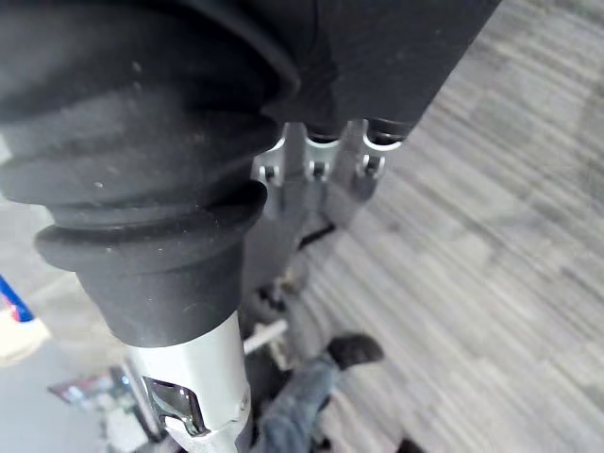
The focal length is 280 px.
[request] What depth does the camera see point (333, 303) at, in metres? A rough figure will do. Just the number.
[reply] 1.10
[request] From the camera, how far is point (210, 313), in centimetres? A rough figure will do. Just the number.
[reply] 6
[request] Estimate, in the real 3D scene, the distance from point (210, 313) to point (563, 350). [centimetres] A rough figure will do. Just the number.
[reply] 79
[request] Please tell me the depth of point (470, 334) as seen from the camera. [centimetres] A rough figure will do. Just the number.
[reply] 72
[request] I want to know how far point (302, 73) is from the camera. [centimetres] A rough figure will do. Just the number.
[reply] 6
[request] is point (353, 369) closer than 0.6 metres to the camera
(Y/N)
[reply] N
